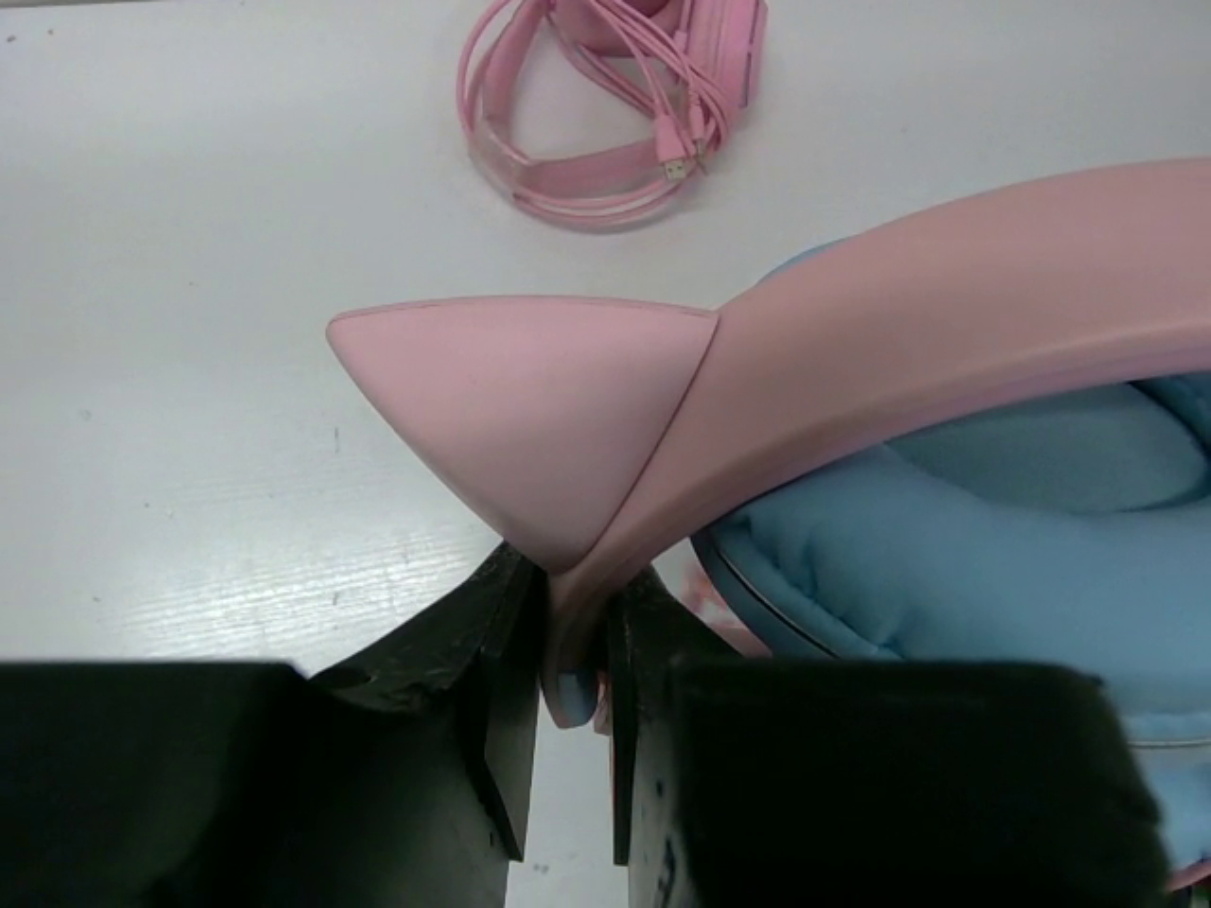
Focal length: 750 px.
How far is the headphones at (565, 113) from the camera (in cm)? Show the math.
True span ≈ 18.2 cm
Edges: (460, 113), (738, 113)
Apparent span = 738 − 460 = 278 px
Depth = focal length × true span / apparent span = 750 × 18.2 / 278 = 49.1 cm
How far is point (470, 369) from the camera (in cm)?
9.9
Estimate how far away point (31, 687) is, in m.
0.034
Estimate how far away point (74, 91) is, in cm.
48.8
